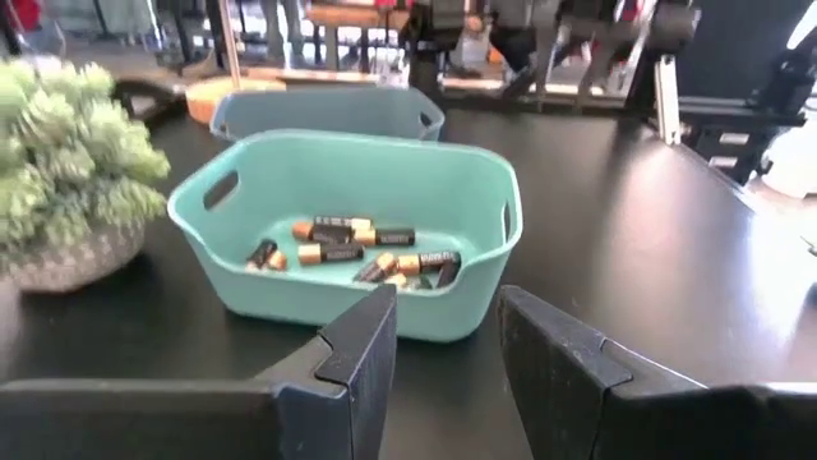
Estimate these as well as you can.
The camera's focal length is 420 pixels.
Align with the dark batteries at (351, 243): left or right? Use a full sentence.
Horizontally, the dark batteries at (351, 243) is offset from the gripper to the left.

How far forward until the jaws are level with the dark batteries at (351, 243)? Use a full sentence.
Moving straight along its axis, the tool tip reaches the level of the dark batteries at (351, 243) after 9.2 in.

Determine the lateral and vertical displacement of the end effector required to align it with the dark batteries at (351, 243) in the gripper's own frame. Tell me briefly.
Shift 2.5 in to the left and 2.8 in down.

